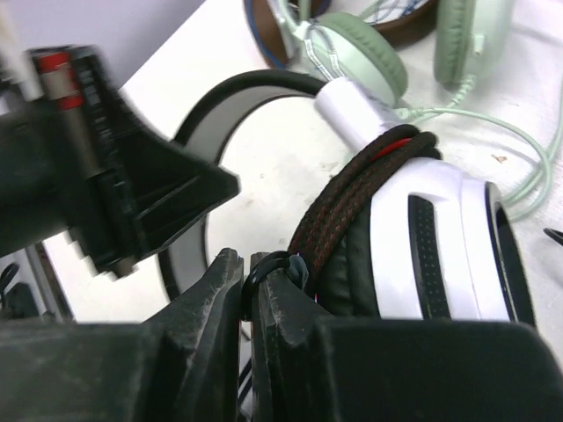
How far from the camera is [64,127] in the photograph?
0.137 metres

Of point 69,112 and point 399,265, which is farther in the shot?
point 69,112

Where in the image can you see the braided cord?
(350,188)

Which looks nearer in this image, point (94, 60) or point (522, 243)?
point (94, 60)

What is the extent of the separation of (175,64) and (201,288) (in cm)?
49.5

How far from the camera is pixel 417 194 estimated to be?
5.01 inches

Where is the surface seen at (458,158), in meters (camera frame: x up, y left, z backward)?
(0.045, -0.152, -0.340)

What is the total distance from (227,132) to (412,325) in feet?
0.636

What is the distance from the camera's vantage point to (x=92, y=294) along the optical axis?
0.432 metres

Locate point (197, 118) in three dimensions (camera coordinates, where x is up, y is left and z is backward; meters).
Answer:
(0.048, 0.044, -0.197)

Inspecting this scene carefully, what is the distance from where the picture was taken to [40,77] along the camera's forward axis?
129mm

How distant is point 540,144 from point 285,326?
1.084 ft

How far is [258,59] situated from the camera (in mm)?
467

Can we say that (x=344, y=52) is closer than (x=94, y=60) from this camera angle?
No

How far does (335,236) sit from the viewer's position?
12.6 centimetres

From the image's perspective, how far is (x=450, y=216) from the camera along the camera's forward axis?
0.123 metres

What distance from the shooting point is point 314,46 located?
0.321 meters

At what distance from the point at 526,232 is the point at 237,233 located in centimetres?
24.9
